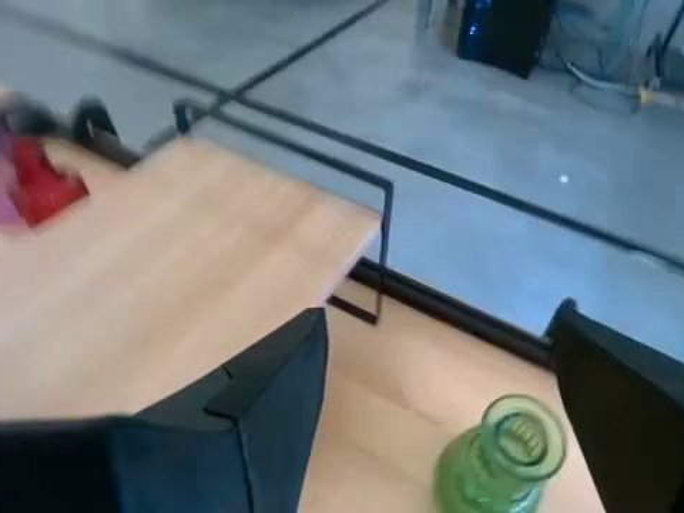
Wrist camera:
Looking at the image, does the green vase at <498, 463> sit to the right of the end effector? yes
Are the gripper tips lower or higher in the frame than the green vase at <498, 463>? higher
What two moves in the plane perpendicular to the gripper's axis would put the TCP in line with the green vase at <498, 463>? 4.7 centimeters to the right, 15.5 centimeters down
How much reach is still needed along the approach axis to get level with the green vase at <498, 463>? 11.3 centimeters
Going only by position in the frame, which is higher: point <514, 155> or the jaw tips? point <514, 155>
